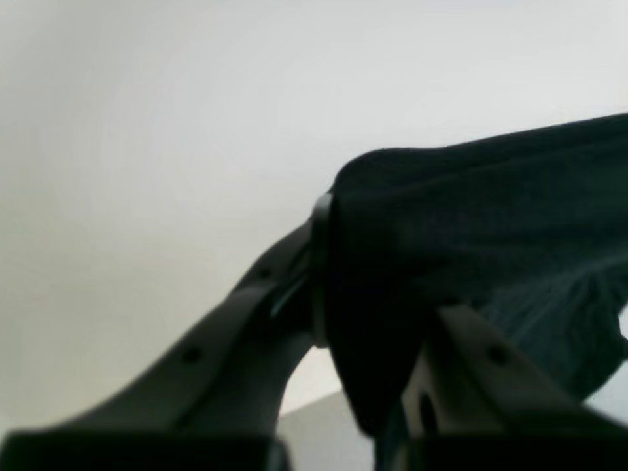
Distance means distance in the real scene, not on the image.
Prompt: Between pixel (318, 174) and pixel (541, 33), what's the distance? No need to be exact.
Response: approximately 39 cm

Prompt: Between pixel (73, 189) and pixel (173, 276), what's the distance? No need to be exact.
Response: approximately 16 cm

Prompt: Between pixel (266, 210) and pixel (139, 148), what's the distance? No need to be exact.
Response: approximately 17 cm

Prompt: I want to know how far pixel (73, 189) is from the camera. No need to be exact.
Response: approximately 45 cm

